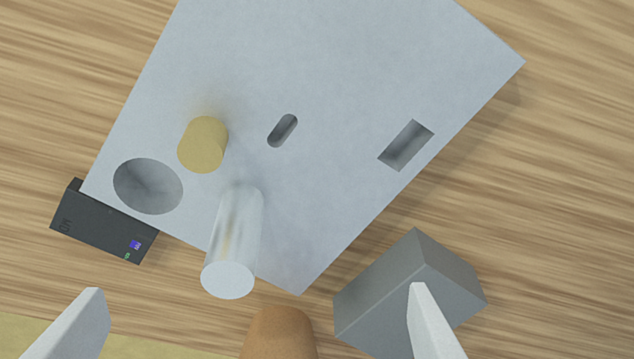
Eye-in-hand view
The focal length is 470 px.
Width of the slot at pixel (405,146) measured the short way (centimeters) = 1.6
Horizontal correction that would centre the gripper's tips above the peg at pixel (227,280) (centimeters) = 5.6
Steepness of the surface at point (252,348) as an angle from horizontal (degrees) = 80
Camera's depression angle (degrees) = 57
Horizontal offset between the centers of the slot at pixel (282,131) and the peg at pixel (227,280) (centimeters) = 5.3
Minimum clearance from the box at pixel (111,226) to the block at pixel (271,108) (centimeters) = 1.2
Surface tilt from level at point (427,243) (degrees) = 90
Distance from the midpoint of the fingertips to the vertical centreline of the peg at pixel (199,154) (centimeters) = 4.0
